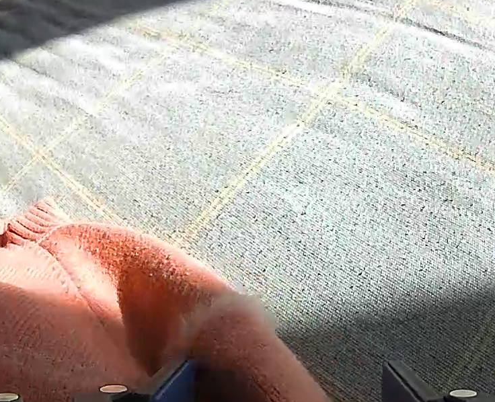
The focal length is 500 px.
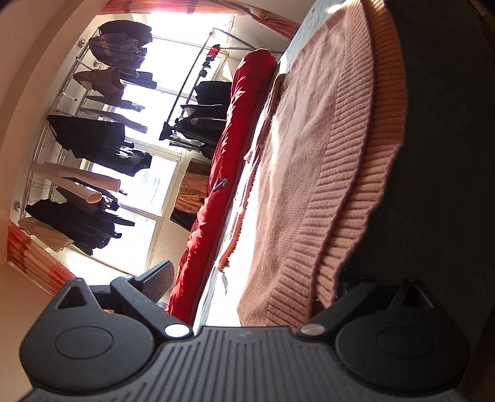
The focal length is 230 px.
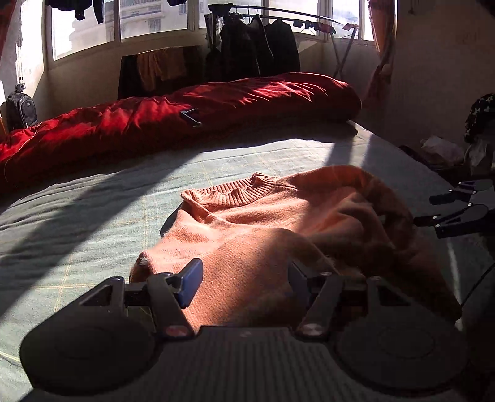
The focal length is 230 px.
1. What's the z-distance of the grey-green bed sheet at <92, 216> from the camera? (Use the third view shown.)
17.0 inches
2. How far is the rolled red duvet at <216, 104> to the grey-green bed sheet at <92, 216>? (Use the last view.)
22.0 inches
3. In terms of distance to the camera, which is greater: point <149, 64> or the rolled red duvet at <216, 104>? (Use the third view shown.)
point <149, 64>
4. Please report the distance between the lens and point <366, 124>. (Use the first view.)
11.8 inches
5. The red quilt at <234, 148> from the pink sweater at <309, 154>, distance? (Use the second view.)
32.0 inches
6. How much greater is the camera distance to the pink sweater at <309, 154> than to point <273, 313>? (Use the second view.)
1.7 inches
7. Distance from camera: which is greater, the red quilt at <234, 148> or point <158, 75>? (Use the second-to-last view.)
point <158, 75>
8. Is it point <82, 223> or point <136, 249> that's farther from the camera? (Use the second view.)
point <136, 249>
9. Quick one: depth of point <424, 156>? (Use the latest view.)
40.2 inches
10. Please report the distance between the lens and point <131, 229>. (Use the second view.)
102.3 inches
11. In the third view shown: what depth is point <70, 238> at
14.7 inches
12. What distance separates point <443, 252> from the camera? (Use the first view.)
9.2 inches
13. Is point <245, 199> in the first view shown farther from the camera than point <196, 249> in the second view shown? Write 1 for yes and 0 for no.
0
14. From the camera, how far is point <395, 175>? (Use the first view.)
10.7 inches
